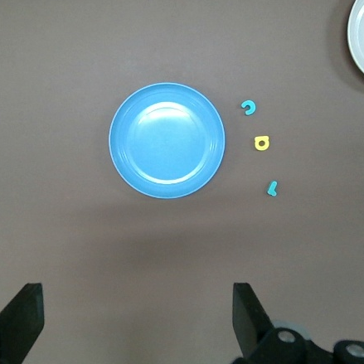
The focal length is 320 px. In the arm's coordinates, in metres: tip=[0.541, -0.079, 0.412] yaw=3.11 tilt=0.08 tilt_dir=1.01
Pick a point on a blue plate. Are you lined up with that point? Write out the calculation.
Blue plate: at (167, 140)
Going straight down, the gripper lands at: (162, 167)
Gap right in the picture ~ 0.008 m
Gap up in the picture ~ 0.047 m
Picture right, in the arm's axes = (cos(yaw), sin(yaw)) = (cos(3.11), sin(3.11)) = (-1.000, 0.032)
Picture up, in the arm's axes = (-sin(yaw), cos(yaw)) = (-0.032, -1.000)
Move = gap right * picture right + gap up * picture up = 0.008 * (-1.000, 0.032) + 0.047 * (-0.032, -1.000) = (-0.010, -0.047) m
Goal = tip + move = (0.541, -0.079) + (-0.010, -0.047) = (0.531, -0.126) m
Distance to move = sqrt((-0.010)**2 + (-0.047)**2) = 0.048 m
Lined up (within 0.02 m)? 0.048 >= 0.02, so no
